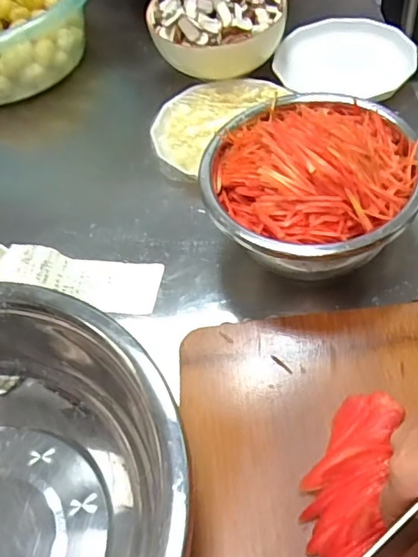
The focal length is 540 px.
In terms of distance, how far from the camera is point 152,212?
68.2 cm

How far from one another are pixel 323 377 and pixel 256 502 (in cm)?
12.6

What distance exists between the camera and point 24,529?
47.8 cm

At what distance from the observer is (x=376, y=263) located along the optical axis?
0.575 m

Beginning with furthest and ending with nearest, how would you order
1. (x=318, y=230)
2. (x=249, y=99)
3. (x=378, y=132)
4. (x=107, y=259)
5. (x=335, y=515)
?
(x=249, y=99), (x=107, y=259), (x=378, y=132), (x=318, y=230), (x=335, y=515)

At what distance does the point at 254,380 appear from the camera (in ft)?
1.624

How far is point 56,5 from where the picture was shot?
0.843 m

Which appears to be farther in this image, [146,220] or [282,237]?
[146,220]

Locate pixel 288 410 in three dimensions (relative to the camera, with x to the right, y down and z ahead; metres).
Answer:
(0.072, 0.120, 0.476)

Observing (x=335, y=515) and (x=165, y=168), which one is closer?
(x=335, y=515)

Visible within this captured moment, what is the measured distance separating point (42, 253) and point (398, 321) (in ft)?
1.307

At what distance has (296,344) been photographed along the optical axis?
517 millimetres

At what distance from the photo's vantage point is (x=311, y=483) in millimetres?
420

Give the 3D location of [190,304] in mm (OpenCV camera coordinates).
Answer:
(-18, 31, 602)

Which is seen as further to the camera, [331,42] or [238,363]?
[331,42]

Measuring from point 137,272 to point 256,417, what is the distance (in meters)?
0.237

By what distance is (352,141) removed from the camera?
52.3cm

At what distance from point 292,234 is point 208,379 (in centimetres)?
15.8

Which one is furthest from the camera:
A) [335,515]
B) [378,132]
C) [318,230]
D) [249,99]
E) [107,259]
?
[249,99]

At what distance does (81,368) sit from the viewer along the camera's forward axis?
0.491 meters

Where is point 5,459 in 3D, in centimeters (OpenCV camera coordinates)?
(-18.8, 17.1, 51.5)

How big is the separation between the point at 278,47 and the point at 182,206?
0.290 meters

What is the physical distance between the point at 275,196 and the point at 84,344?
0.222 metres
